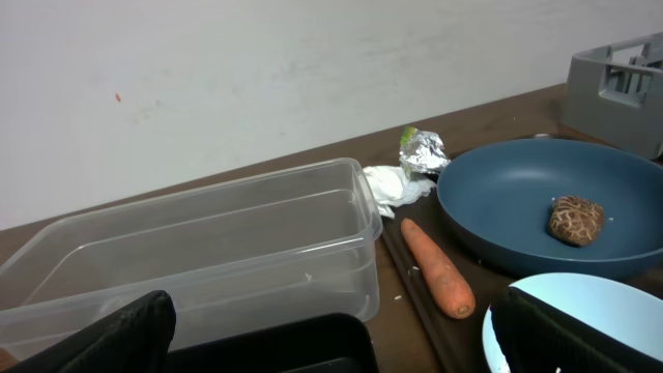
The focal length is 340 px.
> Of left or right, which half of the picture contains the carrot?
right
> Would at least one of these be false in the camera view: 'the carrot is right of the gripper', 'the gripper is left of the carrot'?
no
